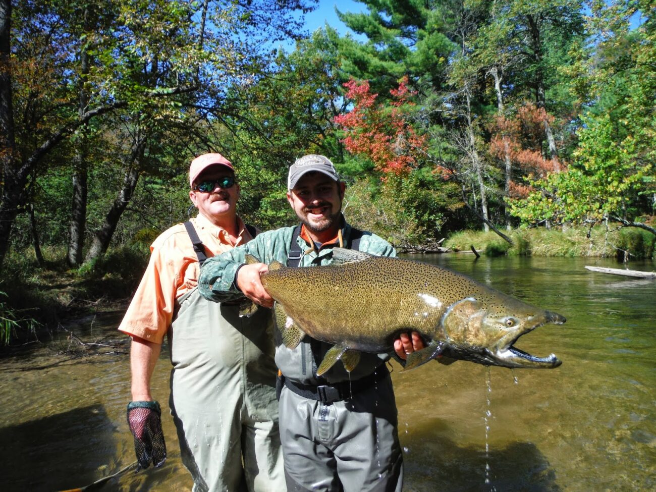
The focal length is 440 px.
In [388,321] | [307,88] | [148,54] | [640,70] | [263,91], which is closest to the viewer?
[388,321]

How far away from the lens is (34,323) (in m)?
9.18

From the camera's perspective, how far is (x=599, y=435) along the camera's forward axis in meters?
4.44

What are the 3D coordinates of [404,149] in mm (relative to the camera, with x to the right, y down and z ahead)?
(4854, -6111, 27594)

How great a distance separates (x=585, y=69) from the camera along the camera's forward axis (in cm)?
2125

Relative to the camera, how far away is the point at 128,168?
1301 cm

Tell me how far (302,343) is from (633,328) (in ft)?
27.1

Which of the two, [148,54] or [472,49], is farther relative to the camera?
[472,49]

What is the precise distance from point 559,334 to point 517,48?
2698 cm

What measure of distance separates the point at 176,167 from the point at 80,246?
419 centimetres

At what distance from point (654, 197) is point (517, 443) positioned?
91.8 ft

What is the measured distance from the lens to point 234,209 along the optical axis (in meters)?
3.10

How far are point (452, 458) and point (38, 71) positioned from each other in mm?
10950

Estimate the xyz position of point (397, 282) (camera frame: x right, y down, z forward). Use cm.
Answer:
(35, 18, 219)

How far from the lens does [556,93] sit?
99.6 ft

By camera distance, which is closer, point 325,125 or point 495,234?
point 495,234

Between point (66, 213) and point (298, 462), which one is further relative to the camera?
point (66, 213)

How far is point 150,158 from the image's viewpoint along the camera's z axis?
13.5 meters

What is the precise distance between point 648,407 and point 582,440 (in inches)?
49.0

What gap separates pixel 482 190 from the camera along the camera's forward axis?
1051 inches

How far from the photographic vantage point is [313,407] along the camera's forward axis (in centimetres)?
237

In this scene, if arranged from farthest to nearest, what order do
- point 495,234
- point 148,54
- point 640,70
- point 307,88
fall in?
point 495,234
point 640,70
point 307,88
point 148,54

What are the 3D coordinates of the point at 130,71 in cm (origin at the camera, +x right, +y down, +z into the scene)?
(-415, -368, 921)
